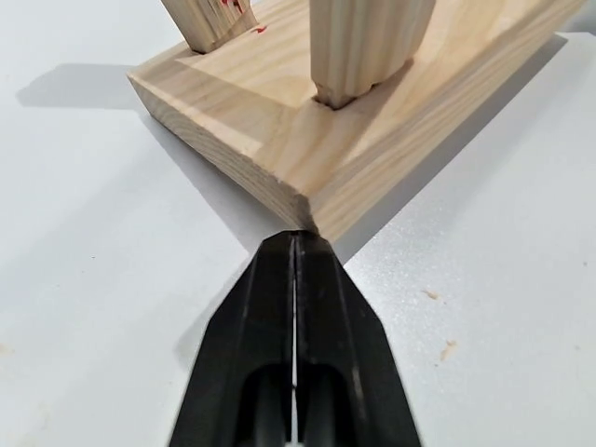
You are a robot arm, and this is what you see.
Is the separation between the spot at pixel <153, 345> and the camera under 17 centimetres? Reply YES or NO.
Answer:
YES
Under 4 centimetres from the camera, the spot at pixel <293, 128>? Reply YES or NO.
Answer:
NO
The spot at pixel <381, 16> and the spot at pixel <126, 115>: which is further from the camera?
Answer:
The spot at pixel <126, 115>
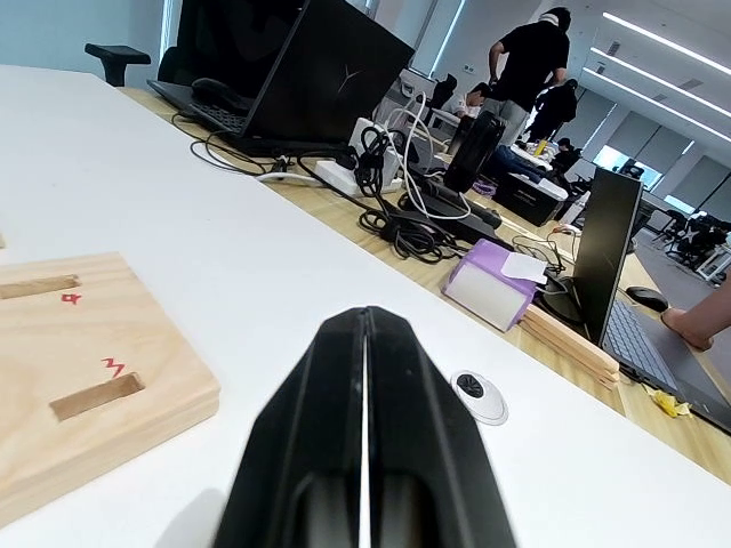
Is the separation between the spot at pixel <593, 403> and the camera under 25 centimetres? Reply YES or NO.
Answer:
NO
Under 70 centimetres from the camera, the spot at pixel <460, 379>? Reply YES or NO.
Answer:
YES
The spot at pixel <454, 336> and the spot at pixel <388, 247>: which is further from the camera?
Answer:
The spot at pixel <388, 247>
